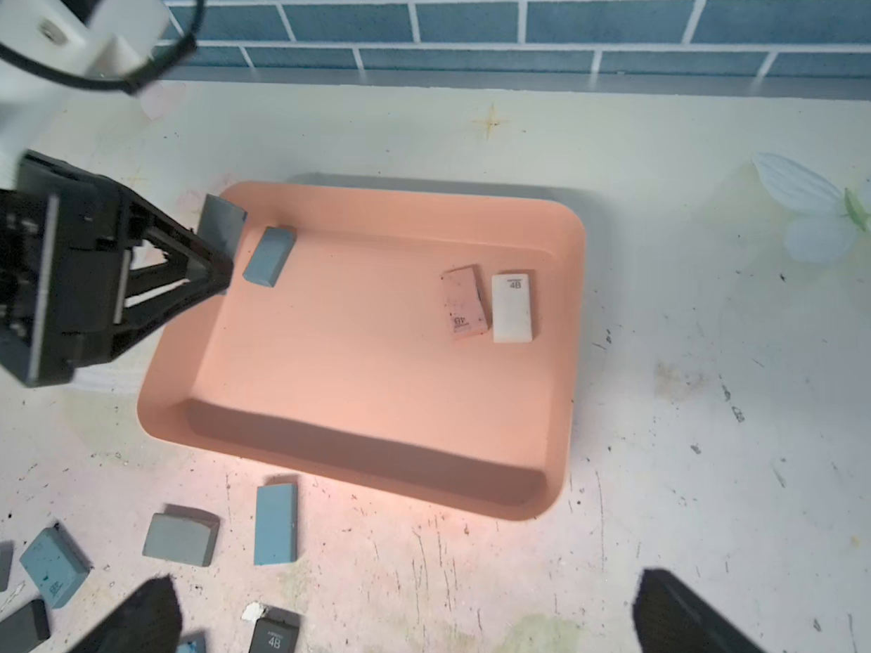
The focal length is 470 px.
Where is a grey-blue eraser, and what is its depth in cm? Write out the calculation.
Position in the image: (278, 239)
Endpoints: (257, 283), (282, 228)
Span in pixels = √((282 − 257)² + (283 − 228)²) = 60 px
Real span ≈ 4.7 cm
Depth = focal length × real span ÷ span in pixels = 470 × 4.7 ÷ 60 = 36.8 cm
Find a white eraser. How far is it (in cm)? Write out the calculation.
Position in the image: (512, 323)
Endpoints: (510, 273), (512, 342)
Span in pixels = √((512 − 510)² + (342 − 273)²) = 69 px
Real span ≈ 4.6 cm
Depth = focal length × real span ÷ span in pixels = 470 × 4.6 ÷ 69 = 31.3 cm
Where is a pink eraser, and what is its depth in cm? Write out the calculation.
Position in the image: (460, 280)
Endpoints: (454, 270), (471, 335)
Span in pixels = √((471 − 454)² + (335 − 270)²) = 67 px
Real span ≈ 4.7 cm
Depth = focal length × real span ÷ span in pixels = 470 × 4.7 ÷ 67 = 33.0 cm
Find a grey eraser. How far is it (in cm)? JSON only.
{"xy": [179, 538], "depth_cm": 30.9}
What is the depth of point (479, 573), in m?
0.276
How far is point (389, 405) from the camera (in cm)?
32.3
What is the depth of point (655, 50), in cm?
38.8
